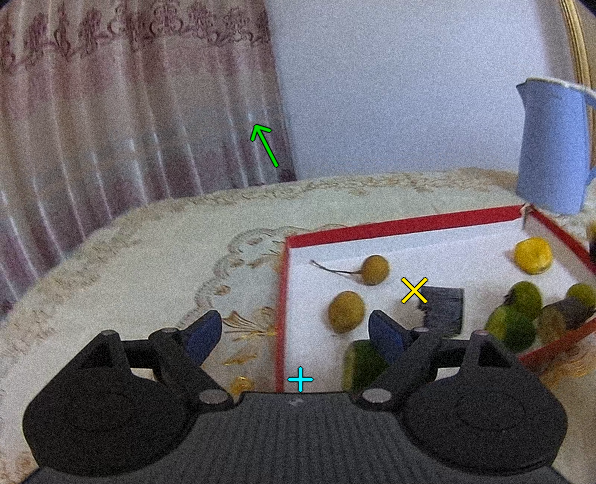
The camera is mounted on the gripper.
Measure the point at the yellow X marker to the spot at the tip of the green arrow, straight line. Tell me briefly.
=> Looks like 111.0 centimetres.
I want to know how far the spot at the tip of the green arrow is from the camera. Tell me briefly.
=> About 114.2 centimetres from the camera.
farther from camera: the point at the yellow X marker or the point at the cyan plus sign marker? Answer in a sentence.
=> The point at the yellow X marker lies farther out.
